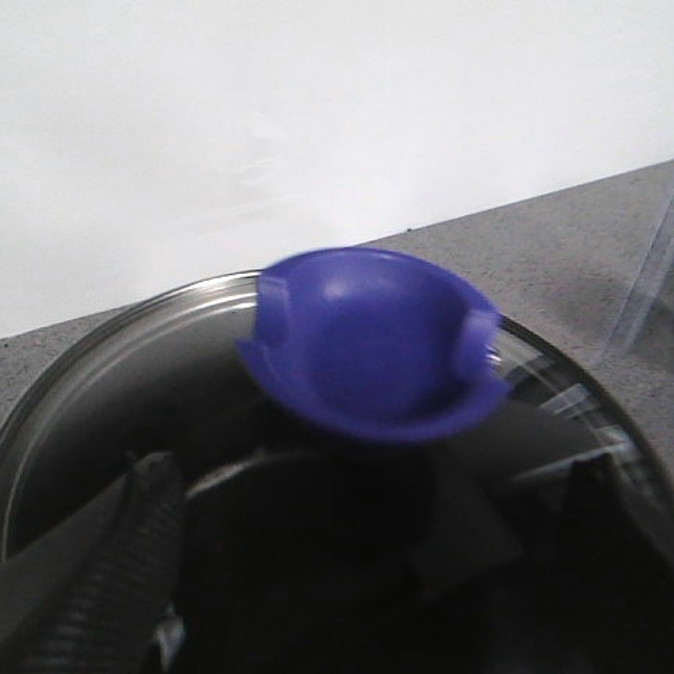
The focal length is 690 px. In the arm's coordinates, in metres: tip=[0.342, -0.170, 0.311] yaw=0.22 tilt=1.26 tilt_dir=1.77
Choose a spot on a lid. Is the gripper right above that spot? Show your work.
Lid: pixel (83, 379)
Going straight down, the gripper lands at: (356, 625)
Error right in the picture ~ -0.078 m
Error up in the picture ~ 0.070 m
Picture right, in the arm's axes = (cos(yaw), sin(yaw)) = (cos(0.22), sin(0.22)) = (0.976, 0.218)
Picture up, in the arm's axes = (-sin(yaw), cos(yaw)) = (-0.218, 0.976)
Move = error right * picture right + error up * picture up = -0.078 * (0.976, 0.218) + 0.070 * (-0.218, 0.976) = (-0.091, 0.051) m
New position = tip + move = (0.342, -0.170) + (-0.091, 0.051) = (0.251, -0.119) m
Distance to move = sqrt((-0.091)**2 + 0.051**2) = 0.104 m
Lined up (within 0.02 m)? 0.104 >= 0.02, so no
